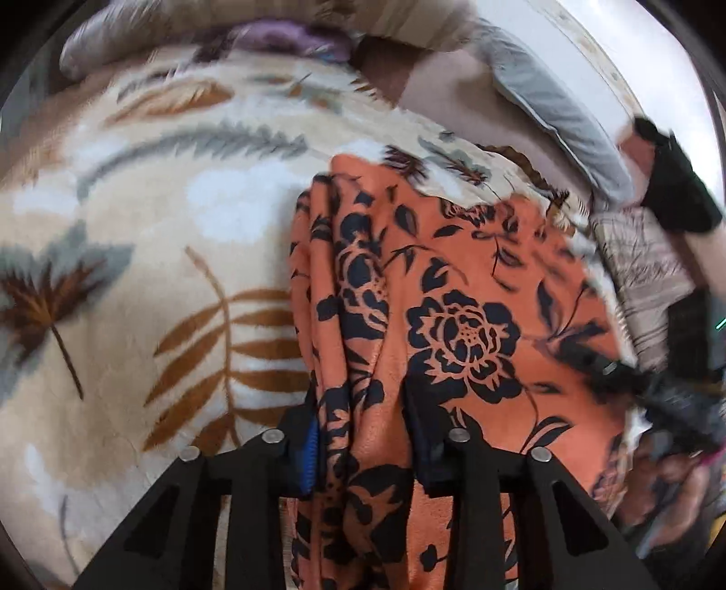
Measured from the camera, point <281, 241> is 173 mm away.
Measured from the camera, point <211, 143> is 187 mm away.
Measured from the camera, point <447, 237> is 170 mm away.
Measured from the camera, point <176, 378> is 107 mm away.
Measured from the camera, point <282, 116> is 247 mm away.
